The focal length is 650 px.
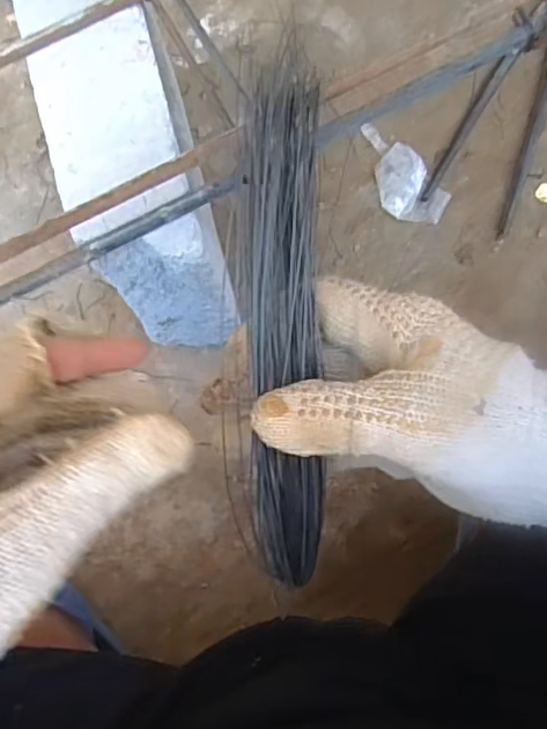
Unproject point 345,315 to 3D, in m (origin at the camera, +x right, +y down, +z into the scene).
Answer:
(0.029, -0.020, 0.259)

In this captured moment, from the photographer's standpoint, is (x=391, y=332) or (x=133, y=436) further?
(x=391, y=332)

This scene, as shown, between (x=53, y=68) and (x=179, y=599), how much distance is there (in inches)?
16.28

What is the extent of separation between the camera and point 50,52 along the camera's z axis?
1.273 feet

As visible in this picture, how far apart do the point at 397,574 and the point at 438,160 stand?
0.364 m

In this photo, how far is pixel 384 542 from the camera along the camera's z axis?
0.554 meters

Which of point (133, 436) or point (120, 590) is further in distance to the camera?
point (120, 590)

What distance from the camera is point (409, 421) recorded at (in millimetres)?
216

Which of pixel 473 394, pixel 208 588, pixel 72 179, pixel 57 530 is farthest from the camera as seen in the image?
pixel 208 588

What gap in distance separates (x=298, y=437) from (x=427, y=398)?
1.97 inches

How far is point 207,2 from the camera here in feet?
1.896

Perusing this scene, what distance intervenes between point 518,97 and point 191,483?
0.452 meters

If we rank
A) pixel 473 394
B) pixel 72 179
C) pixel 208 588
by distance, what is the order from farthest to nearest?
pixel 208 588, pixel 72 179, pixel 473 394

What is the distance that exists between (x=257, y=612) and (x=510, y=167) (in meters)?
0.447

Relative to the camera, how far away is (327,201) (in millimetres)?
580

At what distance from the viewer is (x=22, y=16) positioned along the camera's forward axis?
0.391 meters

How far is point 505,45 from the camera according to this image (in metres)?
0.367

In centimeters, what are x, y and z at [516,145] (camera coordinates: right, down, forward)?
(21.8, -19.6, 57.3)

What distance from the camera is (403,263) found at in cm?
57.5

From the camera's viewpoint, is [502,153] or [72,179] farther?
[502,153]

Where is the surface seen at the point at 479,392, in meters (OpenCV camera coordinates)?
(0.069, 0.009, 0.214)

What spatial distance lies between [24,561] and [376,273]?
443 millimetres

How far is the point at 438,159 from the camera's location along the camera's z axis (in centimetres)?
57.3
